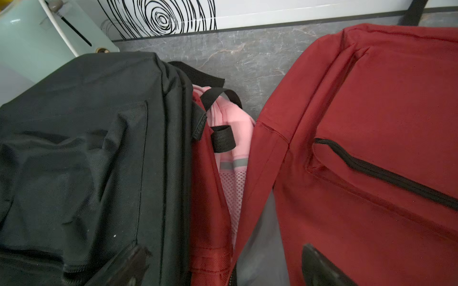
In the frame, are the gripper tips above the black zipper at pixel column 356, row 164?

No

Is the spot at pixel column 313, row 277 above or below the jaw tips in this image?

Below

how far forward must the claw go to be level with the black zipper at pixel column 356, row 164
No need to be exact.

Approximately 4 inches

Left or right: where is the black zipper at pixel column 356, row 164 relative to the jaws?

Right

